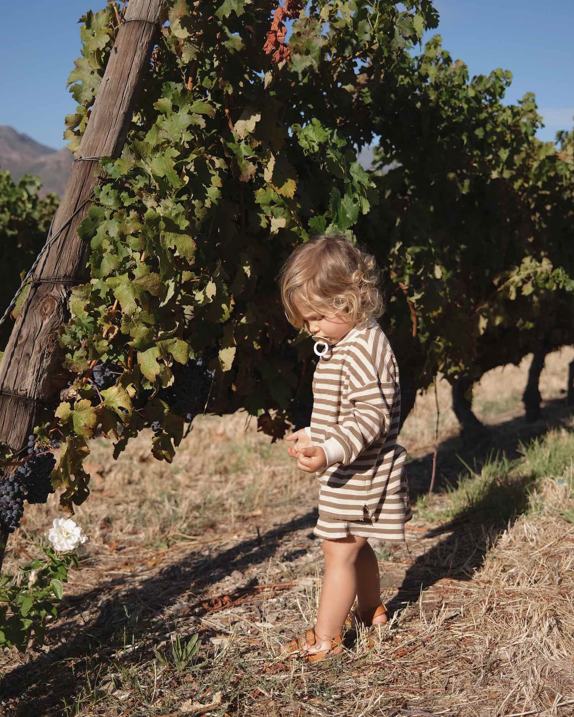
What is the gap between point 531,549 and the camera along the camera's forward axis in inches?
120

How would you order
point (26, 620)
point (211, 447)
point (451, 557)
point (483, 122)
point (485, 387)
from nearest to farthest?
point (26, 620) → point (451, 557) → point (483, 122) → point (211, 447) → point (485, 387)

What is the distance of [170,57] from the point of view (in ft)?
8.29

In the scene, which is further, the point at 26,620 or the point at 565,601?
the point at 565,601

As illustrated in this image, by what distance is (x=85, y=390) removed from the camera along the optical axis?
2277mm

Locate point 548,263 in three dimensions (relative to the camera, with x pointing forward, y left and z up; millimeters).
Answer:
(5020, -2061, 750)

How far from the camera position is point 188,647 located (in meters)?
2.37

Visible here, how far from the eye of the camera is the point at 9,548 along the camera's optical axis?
12.5ft

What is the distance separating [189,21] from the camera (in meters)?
2.22

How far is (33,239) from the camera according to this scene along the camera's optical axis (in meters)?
6.12

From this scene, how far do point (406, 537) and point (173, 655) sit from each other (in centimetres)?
174

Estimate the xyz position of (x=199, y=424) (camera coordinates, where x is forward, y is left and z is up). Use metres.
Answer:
(7.94, 1.09, -0.82)

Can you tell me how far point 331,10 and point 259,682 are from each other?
299cm

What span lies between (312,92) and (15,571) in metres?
2.99

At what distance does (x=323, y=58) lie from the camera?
316 cm

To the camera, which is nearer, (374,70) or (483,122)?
(374,70)

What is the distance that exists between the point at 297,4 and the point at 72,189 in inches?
46.3

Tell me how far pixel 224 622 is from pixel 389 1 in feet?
9.71

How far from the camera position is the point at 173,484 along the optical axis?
555 cm

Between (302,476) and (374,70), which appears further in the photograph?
(302,476)

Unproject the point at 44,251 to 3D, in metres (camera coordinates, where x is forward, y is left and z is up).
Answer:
(2.32, 0.88, 0.39)

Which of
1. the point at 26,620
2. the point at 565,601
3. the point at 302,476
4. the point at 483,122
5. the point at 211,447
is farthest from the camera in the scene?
the point at 211,447

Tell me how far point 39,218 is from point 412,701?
5.65 metres
